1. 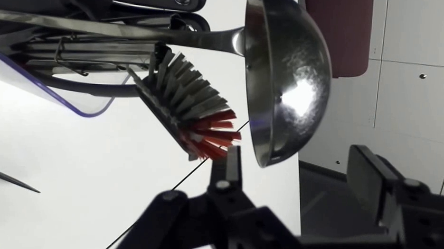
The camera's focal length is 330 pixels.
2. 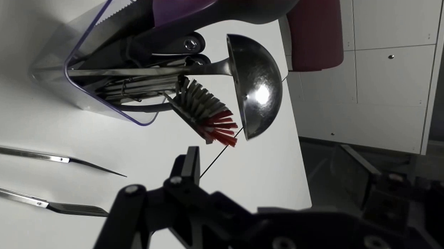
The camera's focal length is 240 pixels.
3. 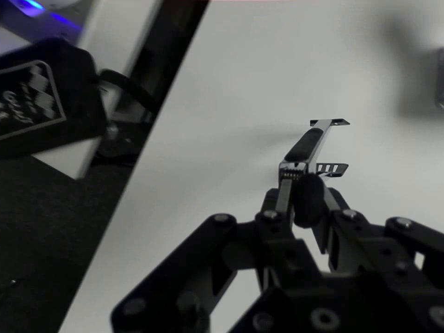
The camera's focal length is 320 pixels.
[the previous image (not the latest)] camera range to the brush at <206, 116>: 24.0 cm.
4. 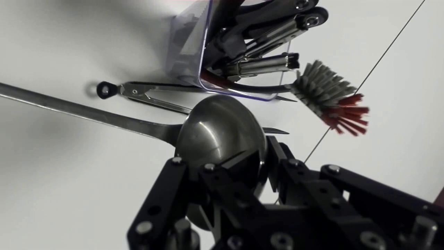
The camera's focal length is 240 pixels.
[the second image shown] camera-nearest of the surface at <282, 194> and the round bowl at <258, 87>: The round bowl at <258, 87>.
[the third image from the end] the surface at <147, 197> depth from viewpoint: 10.6 cm.
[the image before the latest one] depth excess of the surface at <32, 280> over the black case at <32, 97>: 105.8 cm.
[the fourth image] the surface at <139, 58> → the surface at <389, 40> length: 61.0 cm.
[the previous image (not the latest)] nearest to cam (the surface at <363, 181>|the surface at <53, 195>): The surface at <363, 181>.
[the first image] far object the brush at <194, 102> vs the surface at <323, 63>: The brush at <194, 102>.
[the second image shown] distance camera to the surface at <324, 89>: 174.0 cm.
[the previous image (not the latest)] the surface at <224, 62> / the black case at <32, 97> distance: 30.4 cm.
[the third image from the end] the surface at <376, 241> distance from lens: 7.2 cm.
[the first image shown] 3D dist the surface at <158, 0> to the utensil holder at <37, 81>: 9.0 cm.
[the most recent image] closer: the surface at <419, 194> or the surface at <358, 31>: The surface at <358, 31>.
